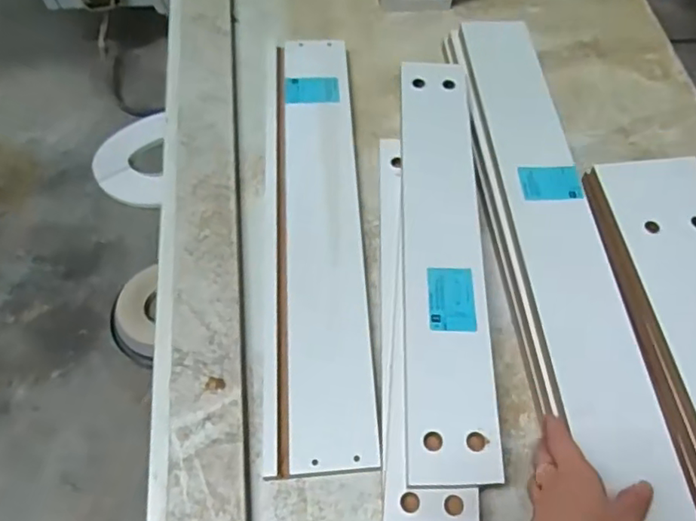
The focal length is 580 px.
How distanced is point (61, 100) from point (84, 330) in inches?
30.36

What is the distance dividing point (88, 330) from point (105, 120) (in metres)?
0.671

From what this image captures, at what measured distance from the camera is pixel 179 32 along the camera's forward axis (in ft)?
2.325

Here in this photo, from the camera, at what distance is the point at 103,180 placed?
1.773 metres

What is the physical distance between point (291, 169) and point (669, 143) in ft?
1.424

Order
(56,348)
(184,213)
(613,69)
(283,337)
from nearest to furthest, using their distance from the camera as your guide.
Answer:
(283,337), (184,213), (613,69), (56,348)

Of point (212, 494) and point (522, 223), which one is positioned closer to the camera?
point (212, 494)

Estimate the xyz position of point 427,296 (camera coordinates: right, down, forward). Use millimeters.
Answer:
(69, 31, 498)

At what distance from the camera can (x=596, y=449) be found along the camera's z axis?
0.499m

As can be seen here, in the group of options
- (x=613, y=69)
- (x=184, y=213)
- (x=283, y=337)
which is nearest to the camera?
(x=283, y=337)

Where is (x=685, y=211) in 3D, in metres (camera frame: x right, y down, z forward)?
(0.326, -0.048, 0.539)

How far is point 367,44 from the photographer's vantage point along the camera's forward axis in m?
0.728

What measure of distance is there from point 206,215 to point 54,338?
1.148m

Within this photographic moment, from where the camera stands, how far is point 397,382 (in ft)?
1.562

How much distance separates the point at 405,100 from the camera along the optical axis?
23.95 inches

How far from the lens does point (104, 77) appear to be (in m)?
2.071

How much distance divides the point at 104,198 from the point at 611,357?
1.609 metres

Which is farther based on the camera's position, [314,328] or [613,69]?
[613,69]

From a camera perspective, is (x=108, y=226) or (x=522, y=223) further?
(x=108, y=226)

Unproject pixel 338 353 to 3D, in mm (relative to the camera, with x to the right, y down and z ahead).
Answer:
(-7, 82, 511)

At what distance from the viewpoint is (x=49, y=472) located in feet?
4.514

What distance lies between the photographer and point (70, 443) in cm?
140.3

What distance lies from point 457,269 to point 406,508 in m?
0.200
